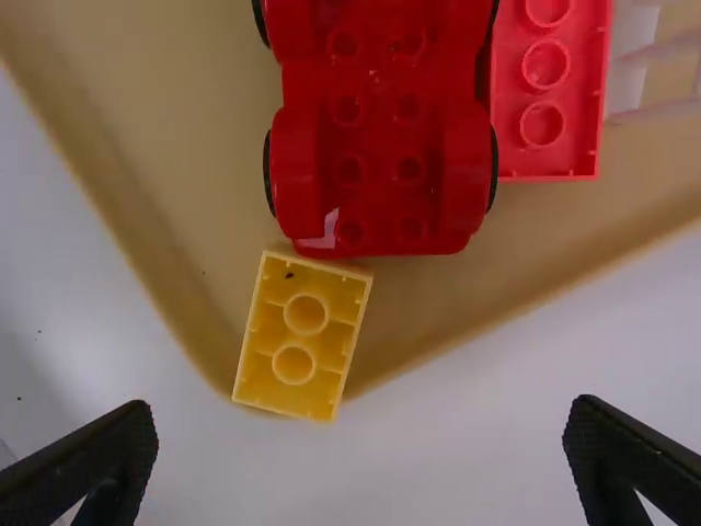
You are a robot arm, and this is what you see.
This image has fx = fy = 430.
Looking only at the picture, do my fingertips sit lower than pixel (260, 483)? No.
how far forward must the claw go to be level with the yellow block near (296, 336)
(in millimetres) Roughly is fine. Around 38 mm forward.
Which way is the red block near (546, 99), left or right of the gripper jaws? Should be right.
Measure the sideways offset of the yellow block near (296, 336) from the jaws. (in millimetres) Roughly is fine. 20 mm to the left or so.
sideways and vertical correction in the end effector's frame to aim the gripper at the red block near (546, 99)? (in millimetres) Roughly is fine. The gripper should go 50 mm to the right and 63 mm up.
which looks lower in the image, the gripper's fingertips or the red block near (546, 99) In the image, the gripper's fingertips appear lower than the red block near (546, 99).
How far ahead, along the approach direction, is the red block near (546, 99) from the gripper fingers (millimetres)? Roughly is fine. Around 54 mm to go.
